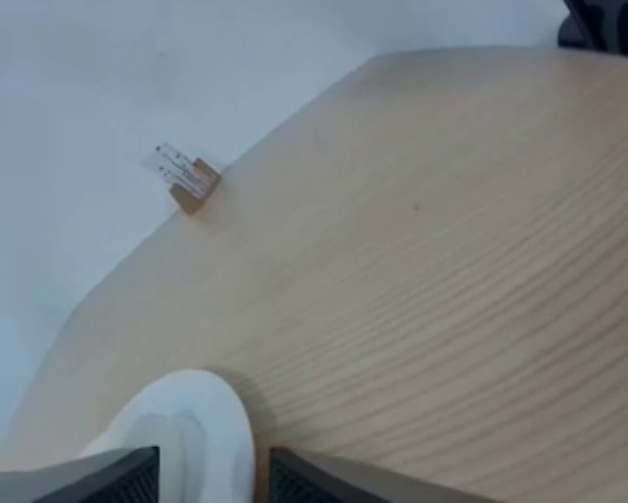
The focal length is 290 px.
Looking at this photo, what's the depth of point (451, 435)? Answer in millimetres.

97 millimeters.

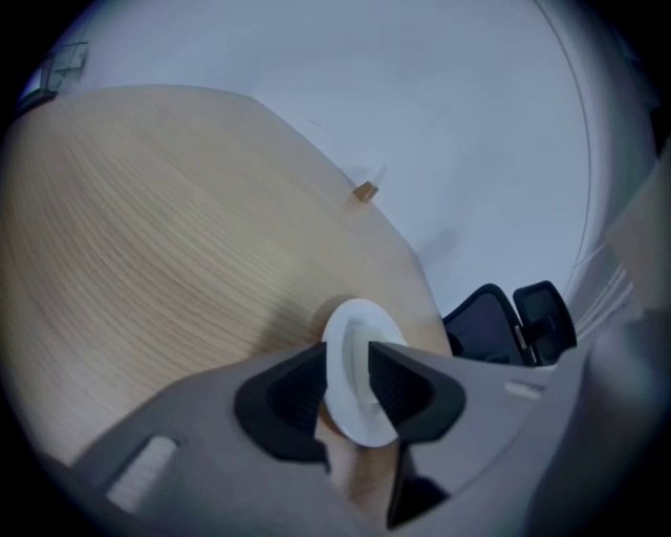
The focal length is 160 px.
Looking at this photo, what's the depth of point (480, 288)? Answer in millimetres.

584 millimeters.

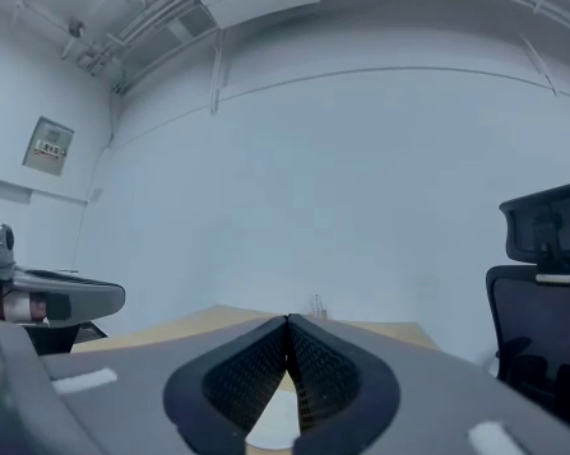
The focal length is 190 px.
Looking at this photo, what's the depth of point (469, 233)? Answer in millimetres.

672 millimeters.

